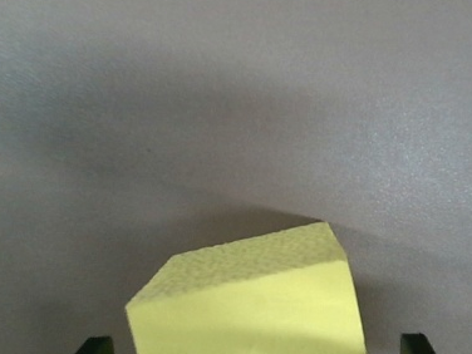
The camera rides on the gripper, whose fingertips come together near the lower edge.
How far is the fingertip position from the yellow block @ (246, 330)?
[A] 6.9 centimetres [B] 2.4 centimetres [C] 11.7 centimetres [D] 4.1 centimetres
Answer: [D] 4.1 centimetres
